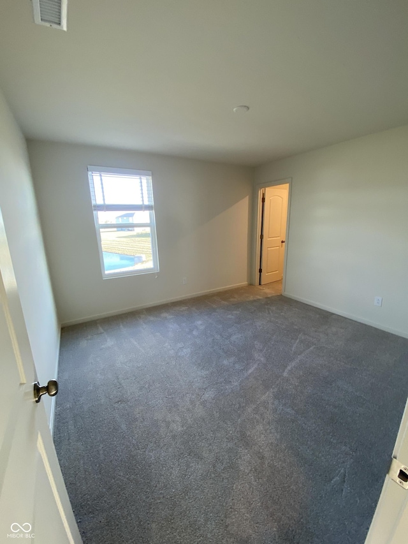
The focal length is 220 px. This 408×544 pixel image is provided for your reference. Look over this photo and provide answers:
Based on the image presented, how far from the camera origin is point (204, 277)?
439 centimetres

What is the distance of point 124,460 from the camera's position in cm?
140

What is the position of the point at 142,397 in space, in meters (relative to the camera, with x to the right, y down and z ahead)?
(-0.53, 1.08, 1.89)

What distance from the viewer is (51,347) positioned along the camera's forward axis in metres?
2.17

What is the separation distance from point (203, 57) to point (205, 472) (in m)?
2.55

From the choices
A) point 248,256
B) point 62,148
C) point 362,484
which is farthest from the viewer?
point 248,256

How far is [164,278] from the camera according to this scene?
155 inches

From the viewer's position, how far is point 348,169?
120 inches

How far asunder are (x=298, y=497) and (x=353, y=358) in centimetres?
163

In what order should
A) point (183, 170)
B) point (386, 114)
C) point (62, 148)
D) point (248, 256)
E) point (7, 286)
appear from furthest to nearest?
point (248, 256) → point (183, 170) → point (62, 148) → point (386, 114) → point (7, 286)

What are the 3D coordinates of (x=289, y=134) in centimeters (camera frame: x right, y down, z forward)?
(105, -168, 270)

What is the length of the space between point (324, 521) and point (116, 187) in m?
3.87

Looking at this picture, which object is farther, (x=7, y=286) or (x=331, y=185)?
(x=331, y=185)

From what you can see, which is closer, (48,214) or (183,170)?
(48,214)

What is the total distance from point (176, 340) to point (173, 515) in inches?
66.6

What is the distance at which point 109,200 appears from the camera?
3303 mm

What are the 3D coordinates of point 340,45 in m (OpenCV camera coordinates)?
(0.82, -1.36, 1.32)

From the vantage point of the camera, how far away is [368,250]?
117 inches

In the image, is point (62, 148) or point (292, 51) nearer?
point (292, 51)

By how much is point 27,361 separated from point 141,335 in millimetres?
2257

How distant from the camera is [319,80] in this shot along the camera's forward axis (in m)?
1.64

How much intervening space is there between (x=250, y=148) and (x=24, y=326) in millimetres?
3440

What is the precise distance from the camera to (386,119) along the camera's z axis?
235 cm
